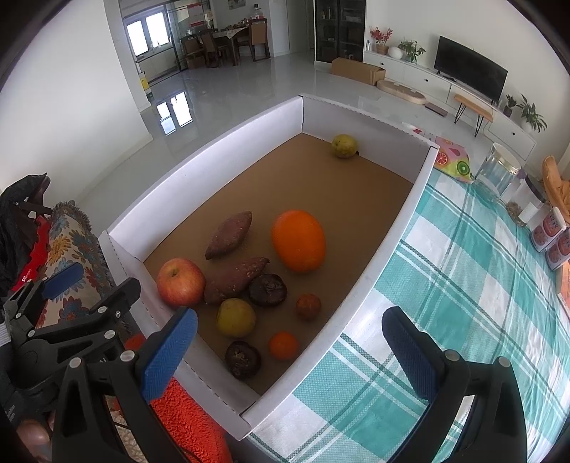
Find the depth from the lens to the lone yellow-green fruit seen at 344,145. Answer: 0.382 meters
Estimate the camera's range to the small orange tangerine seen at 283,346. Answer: 0.227 meters
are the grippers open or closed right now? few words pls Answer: Both are open
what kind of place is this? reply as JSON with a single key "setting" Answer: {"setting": "home interior"}
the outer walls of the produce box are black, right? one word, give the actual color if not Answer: White
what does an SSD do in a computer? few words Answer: Stores data without moving parts
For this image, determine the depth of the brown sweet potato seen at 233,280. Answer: 0.260 meters
